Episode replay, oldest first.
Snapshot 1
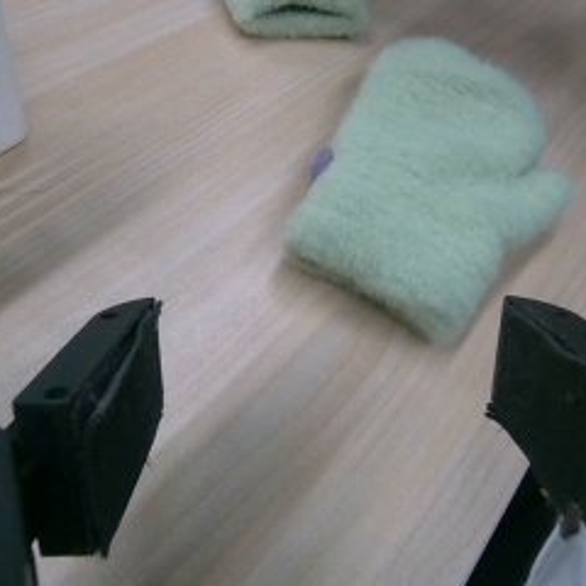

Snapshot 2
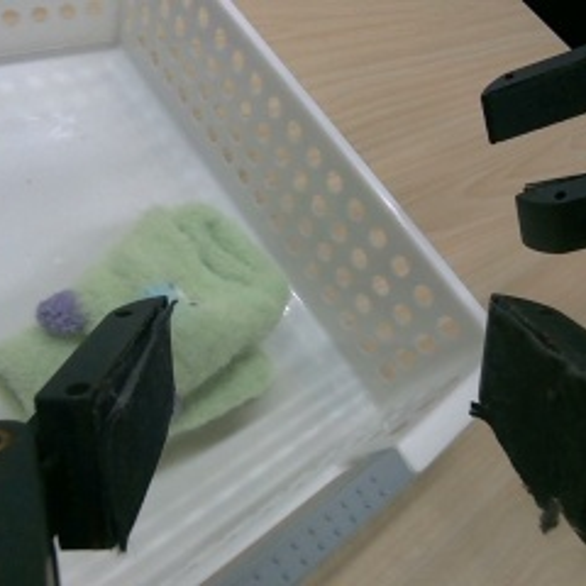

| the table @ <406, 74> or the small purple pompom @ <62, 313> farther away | The table |
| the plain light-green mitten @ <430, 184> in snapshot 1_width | 6.9 centimetres |
